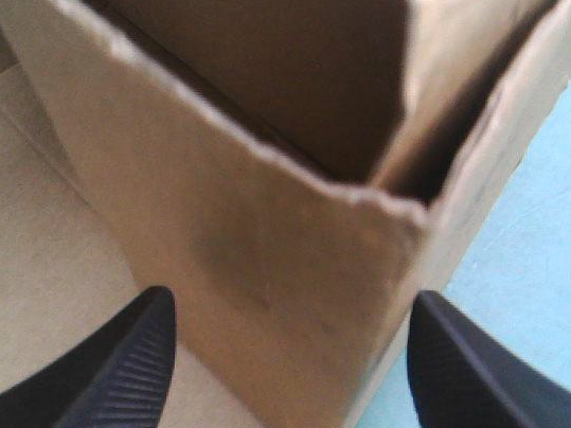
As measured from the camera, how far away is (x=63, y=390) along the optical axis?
7.8 cm

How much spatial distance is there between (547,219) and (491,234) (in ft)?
0.100

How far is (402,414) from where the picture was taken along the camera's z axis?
0.226 metres

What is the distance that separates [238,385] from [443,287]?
9.6cm

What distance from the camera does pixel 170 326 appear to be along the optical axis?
0.384ft

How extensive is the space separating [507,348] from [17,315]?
22.6 centimetres

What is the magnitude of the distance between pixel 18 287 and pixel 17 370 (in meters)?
0.040

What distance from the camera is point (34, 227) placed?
27.3 centimetres

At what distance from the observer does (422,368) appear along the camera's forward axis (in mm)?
112

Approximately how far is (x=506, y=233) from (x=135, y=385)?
0.217 m

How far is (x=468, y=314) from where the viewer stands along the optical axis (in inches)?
9.67

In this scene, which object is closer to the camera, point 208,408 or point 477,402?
point 477,402

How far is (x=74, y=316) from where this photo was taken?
25.0cm

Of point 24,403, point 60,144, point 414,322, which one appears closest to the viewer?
point 24,403

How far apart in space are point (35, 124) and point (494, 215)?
0.259m

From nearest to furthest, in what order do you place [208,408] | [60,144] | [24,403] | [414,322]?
[24,403], [414,322], [208,408], [60,144]

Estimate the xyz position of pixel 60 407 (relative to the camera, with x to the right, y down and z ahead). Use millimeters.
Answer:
(-30, 26, 73)

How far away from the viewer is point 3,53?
325 millimetres

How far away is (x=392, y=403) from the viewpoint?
0.228m

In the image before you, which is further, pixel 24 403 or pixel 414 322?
pixel 414 322

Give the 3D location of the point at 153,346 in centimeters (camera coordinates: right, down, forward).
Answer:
(-2.6, 2.6, 10.5)

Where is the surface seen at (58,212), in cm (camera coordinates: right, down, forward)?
(-11.9, -0.1, 27.6)

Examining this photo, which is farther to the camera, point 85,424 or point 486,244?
point 486,244
